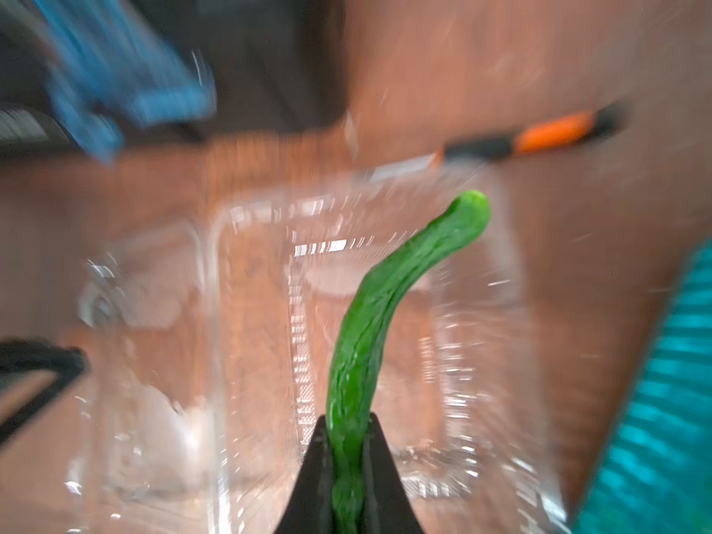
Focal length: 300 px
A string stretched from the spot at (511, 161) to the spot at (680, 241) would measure 9.7 cm.
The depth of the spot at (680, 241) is 16.6 cm.
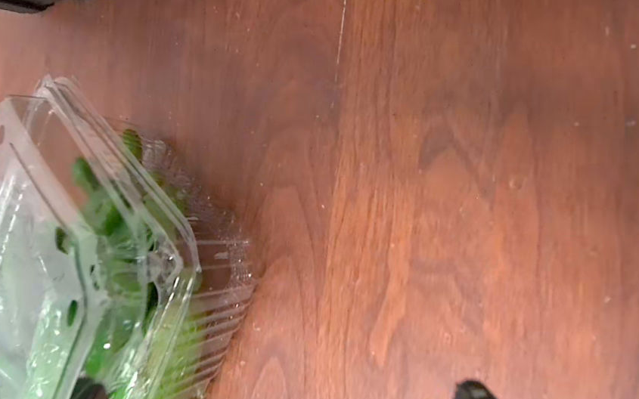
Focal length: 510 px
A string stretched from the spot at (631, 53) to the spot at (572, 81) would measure 1.5 cm.
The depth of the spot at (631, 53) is 13.2 cm.
